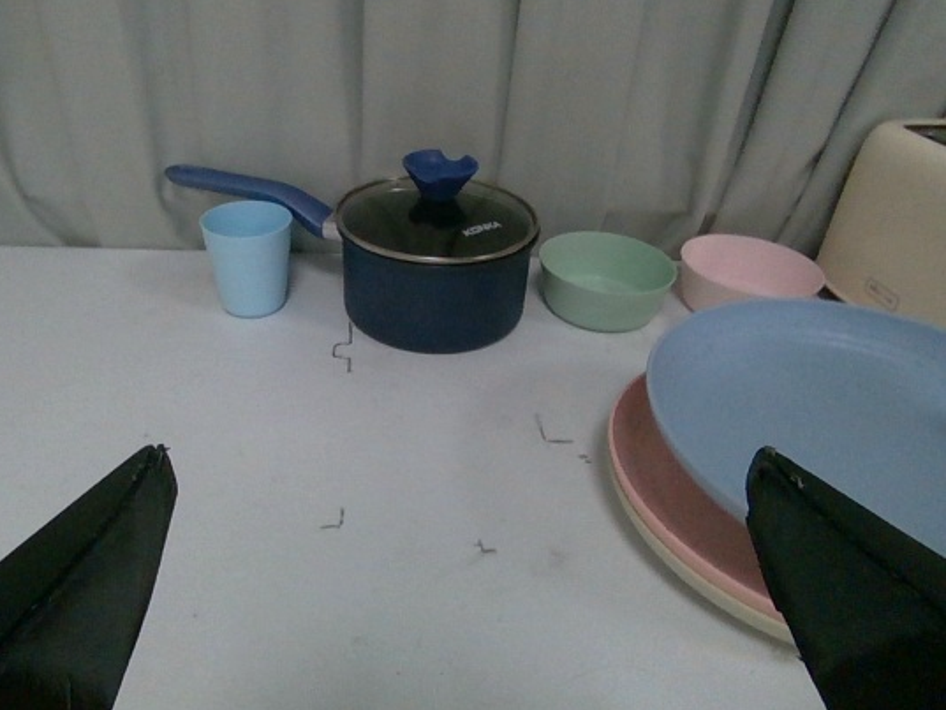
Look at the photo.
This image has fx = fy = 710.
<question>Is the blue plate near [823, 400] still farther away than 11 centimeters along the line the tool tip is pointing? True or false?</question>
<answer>true</answer>
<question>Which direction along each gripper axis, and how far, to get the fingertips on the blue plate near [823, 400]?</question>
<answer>right: 26.8 centimeters / down: 20.1 centimeters / forward: 27.0 centimeters</answer>
